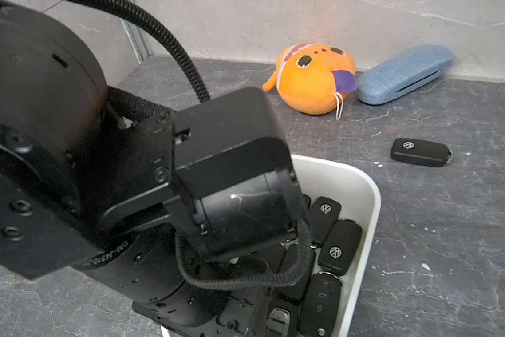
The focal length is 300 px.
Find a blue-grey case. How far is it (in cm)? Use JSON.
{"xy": [423, 63], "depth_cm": 46.7}
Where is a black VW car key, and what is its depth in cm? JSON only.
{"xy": [319, 309], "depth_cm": 29.8}
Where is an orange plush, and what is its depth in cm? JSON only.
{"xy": [313, 78], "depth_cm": 43.5}
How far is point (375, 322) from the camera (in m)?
0.298
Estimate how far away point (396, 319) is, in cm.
29.4
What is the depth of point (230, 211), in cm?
11.8
